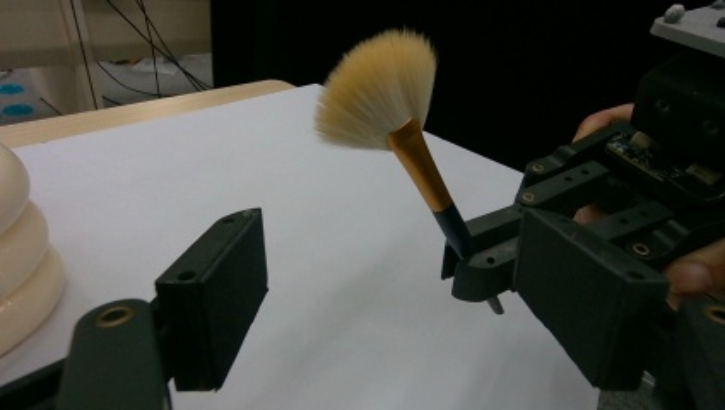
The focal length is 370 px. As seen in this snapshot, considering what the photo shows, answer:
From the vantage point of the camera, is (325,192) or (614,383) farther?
(325,192)

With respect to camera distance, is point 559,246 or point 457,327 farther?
point 457,327

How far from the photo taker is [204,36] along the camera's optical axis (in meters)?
1.550

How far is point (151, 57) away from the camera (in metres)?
1.498

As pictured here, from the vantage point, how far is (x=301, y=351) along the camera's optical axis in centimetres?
22.9

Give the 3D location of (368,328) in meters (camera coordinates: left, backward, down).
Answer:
(-0.004, -0.253, 0.084)

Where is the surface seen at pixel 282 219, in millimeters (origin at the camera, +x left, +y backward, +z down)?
(71, -330, 12)

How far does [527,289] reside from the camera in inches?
3.64

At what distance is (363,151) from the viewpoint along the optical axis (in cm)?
46.8

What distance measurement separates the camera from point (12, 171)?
0.177m

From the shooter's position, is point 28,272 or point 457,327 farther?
point 457,327

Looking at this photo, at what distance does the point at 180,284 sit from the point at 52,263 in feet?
0.689

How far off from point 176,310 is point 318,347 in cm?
18.1

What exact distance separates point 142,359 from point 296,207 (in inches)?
11.72

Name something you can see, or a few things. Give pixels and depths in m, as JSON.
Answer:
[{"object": "ringed holder", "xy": [21, 248], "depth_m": 0.182}]

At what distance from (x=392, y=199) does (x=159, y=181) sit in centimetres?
22.3

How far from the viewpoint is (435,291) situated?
11.59 inches

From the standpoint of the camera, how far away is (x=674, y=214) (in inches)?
5.90
